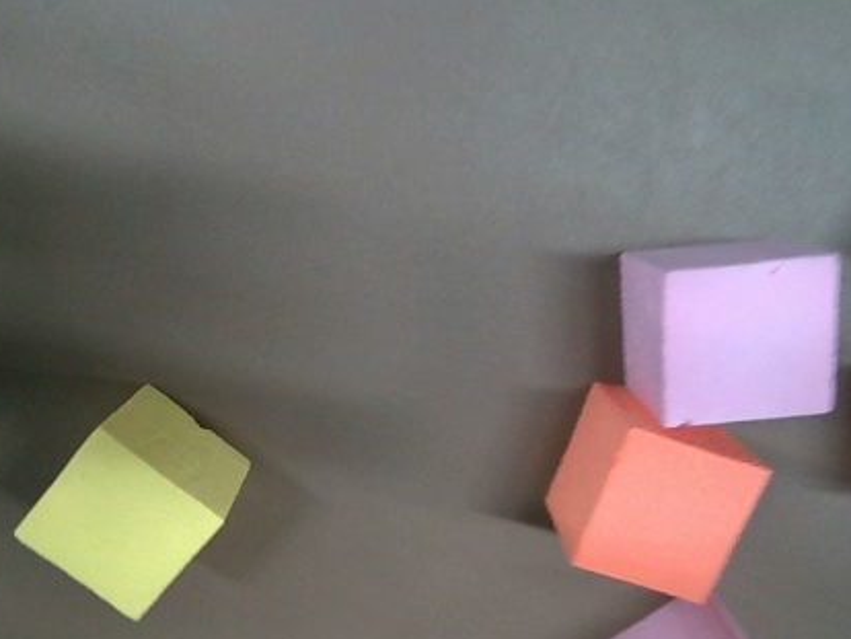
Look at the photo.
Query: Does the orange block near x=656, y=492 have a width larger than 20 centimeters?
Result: no
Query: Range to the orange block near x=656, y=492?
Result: It's roughly 30.5 centimeters from the lens.
